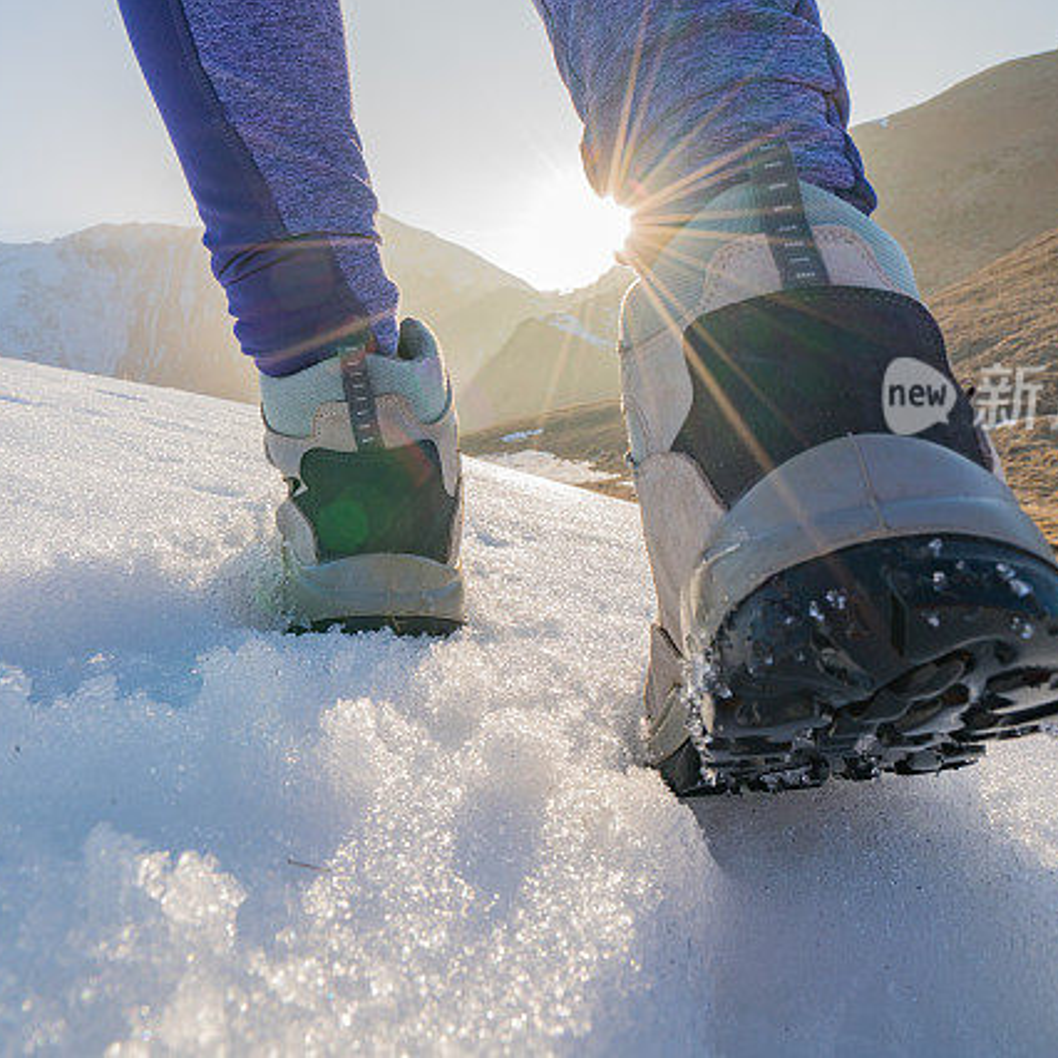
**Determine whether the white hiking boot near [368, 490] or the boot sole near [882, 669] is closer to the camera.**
The boot sole is nearer the lens.

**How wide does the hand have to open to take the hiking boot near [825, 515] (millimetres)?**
Probably around 96 mm.

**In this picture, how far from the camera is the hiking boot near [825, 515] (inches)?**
Close to 10 in.

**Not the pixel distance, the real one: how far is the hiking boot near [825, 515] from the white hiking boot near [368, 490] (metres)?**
I'd say 0.19 m.

